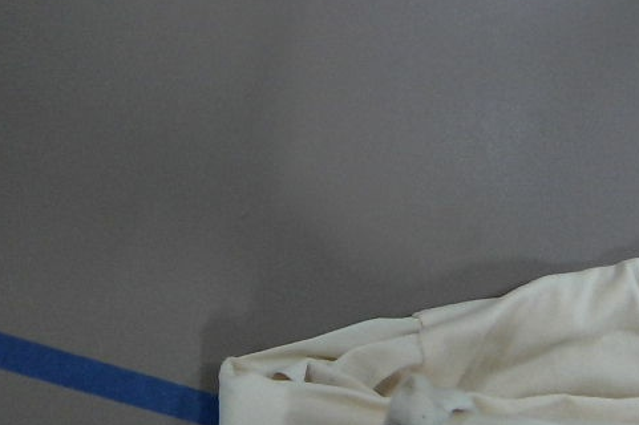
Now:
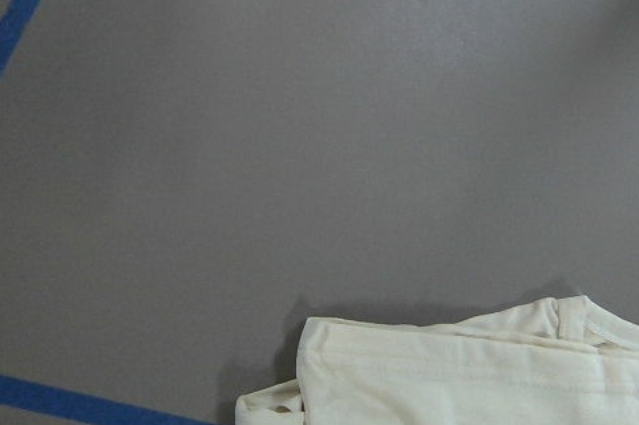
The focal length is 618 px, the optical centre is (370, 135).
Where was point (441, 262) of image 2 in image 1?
[496, 205]
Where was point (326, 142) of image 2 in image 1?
[348, 51]
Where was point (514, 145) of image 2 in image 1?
[594, 65]
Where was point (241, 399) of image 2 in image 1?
[228, 361]
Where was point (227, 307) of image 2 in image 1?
[216, 246]
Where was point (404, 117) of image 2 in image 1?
[450, 25]
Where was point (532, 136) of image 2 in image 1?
[617, 55]
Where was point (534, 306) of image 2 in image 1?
[618, 268]
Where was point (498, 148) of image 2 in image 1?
[573, 68]
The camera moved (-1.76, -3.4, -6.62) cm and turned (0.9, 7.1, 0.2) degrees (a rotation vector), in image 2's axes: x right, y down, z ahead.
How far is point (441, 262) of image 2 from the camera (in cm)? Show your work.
Match in image 1: (496, 205)
Lens distortion: small
With the camera's turn undone = (496, 205) rotated by (-0.9, -7.1, -0.2) degrees = (418, 213)
Shift in y = 213 - 262 = -49 px
Pixels from centre = 213 - 135 = 78 px
Depth = (focal length · move down - pixels from centre · move ahead) / shift = (618 · (-3.4) - 78 · (-6.62)) / (-49) = (-2101.2 - (-516.36)) / (-49) = -1584.84 / (-49) = 32.3 cm
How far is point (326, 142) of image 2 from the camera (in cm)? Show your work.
Match in image 1: (348, 51)
Lens distortion: small
With the camera's turn undone = (348, 51) rotated by (-0.9, -7.1, -0.2) degrees = (270, 60)
Shift in y = 60 - 142 = -82 px
Pixels from centre = 60 - 135 = -75 px
Depth = (focal length · move down - pixels from centre · move ahead) / shift = (618 · (-3.4) - (-75) · (-6.62)) / (-82) = (-2101.2 - 496.5) / (-82) = -2597.7 / (-82) = 31.7 cm
